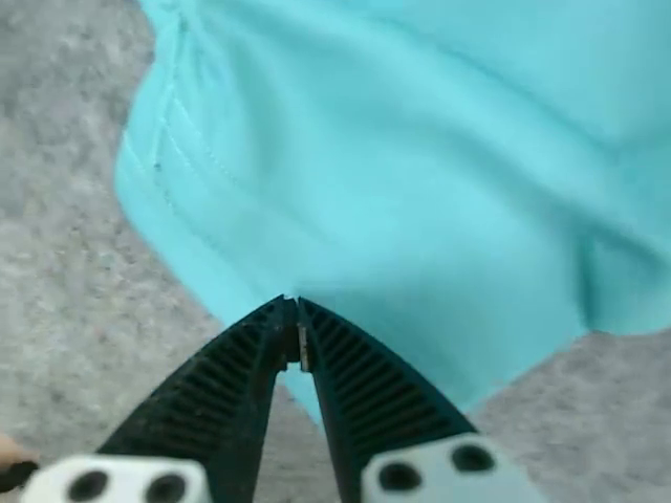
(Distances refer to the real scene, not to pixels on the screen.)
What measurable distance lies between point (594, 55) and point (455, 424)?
8.7 cm

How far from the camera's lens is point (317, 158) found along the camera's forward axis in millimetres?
118

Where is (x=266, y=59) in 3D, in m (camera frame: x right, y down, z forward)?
(-0.014, -0.042, 0.108)

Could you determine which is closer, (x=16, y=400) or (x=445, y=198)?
(x=445, y=198)

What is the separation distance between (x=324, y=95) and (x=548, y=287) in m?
0.079

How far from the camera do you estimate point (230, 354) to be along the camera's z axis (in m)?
0.105

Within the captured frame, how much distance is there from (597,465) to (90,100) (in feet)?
0.622

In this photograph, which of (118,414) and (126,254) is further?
(118,414)

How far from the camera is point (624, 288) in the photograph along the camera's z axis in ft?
0.421

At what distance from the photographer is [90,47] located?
0.106 m

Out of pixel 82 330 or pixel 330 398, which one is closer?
pixel 330 398

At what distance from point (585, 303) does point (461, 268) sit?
36 millimetres

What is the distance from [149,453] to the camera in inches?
3.15

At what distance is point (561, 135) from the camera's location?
0.116 metres

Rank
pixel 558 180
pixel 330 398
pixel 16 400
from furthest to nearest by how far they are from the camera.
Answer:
1. pixel 16 400
2. pixel 558 180
3. pixel 330 398

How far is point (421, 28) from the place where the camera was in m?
0.106

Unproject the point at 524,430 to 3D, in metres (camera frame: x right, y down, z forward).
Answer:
(0.064, 0.061, 0.156)

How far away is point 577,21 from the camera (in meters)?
0.105

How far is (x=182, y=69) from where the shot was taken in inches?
4.24

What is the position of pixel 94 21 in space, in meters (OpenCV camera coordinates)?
(-0.051, -0.048, 0.103)

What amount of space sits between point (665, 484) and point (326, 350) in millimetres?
147

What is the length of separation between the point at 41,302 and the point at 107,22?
7.6 centimetres

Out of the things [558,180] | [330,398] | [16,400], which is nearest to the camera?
[330,398]
